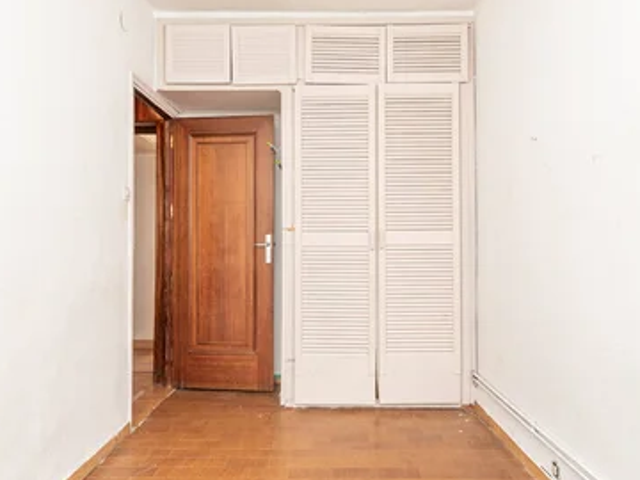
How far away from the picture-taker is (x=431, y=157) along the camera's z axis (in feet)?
13.1

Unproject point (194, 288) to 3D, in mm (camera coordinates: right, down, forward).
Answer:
(-944, 367, 4475)

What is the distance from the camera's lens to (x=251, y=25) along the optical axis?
3.96 m

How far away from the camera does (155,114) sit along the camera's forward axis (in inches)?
169

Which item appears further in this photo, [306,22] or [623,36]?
[306,22]

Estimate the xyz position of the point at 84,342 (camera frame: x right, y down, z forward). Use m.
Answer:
(-1.12, 0.49, 2.84)

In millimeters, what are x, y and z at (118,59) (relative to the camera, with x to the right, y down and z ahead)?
(-1124, -1006, 3295)

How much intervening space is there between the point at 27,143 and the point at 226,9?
2037 mm

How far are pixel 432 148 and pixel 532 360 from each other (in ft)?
5.38

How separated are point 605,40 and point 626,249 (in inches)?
30.3

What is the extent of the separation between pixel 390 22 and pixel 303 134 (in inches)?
37.2

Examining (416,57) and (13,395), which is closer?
(13,395)

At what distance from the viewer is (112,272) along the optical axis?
3.19 m

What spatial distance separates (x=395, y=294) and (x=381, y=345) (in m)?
0.36

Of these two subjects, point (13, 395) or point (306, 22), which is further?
point (306, 22)

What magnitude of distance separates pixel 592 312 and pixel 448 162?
1.93 meters

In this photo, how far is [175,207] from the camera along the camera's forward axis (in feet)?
14.6

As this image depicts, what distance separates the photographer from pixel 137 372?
4.94 meters

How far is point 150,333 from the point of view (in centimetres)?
616

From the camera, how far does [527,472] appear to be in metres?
2.88

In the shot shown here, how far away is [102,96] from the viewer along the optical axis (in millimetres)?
3070

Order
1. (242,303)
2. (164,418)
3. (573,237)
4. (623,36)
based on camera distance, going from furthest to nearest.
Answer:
(242,303) → (164,418) → (573,237) → (623,36)

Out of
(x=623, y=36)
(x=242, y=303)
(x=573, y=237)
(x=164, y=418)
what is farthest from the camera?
(x=242, y=303)
